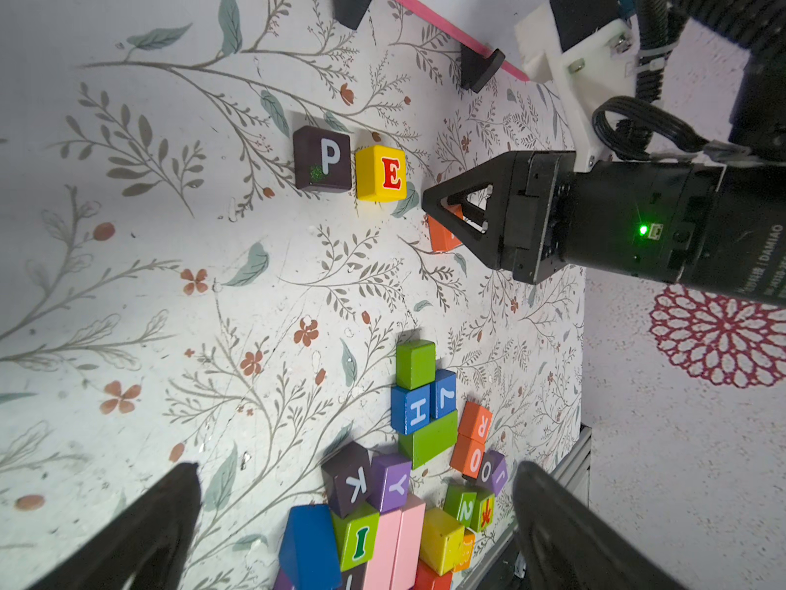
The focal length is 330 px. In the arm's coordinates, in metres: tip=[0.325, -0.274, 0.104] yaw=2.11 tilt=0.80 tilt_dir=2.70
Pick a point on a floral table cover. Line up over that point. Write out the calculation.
Floral table cover: pixel (163, 310)
Going straight down, the gripper lands at: (240, 383)
Offset right in the picture: about -0.035 m
Offset up in the picture: about 0.039 m
Picture right, in the arm's axes = (cos(yaw), sin(yaw)) = (cos(2.11), sin(2.11)) = (-0.513, 0.858)
Picture up, in the arm's axes = (-sin(yaw), cos(yaw)) = (-0.858, -0.513)
Move = offset right * picture right + offset up * picture up = -0.035 * (-0.513, 0.858) + 0.039 * (-0.858, -0.513) = (-0.016, -0.050) m
Goal = tip + move = (0.325, -0.274) + (-0.016, -0.050) = (0.309, -0.324) m
Length of the move = sqrt((-0.016)^2 + (-0.050)^2) = 0.052 m
Lined up to begin with (within 0.02 m)? 0.052 >= 0.02, so no
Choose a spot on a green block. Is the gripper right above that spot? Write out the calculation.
Green block: pixel (422, 445)
Going straight down, the gripper lands at: (240, 383)
Offset right in the picture: about 0.135 m
Offset up in the picture: about -0.072 m
Picture right, in the arm's axes = (cos(yaw), sin(yaw)) = (cos(2.11), sin(2.11)) = (-0.513, 0.858)
Picture up, in the arm's axes = (-sin(yaw), cos(yaw)) = (-0.858, -0.513)
Move = offset right * picture right + offset up * picture up = 0.135 * (-0.513, 0.858) + (-0.072) * (-0.858, -0.513) = (-0.007, 0.153) m
Goal = tip + move = (0.325, -0.274) + (-0.007, 0.153) = (0.318, -0.121) m
Length of the move = sqrt((-0.007)^2 + 0.153^2) = 0.153 m
Lined up (within 0.02 m)? 0.153 >= 0.02, so no
